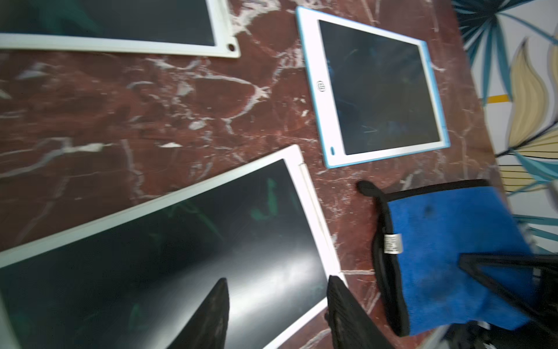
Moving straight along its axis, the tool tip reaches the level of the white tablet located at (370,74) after 25.1 cm.
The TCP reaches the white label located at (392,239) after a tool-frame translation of 13.5 cm to the right, 8.1 cm down and 11.1 cm forward.
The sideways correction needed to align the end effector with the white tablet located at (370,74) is 13.4 cm to the right.
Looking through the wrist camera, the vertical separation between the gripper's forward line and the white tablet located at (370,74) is 8.0 cm up.
